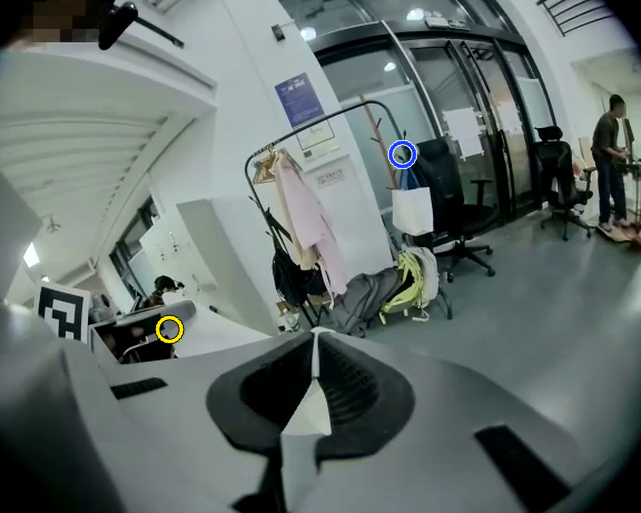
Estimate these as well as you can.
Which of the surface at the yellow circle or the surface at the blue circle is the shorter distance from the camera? the surface at the yellow circle
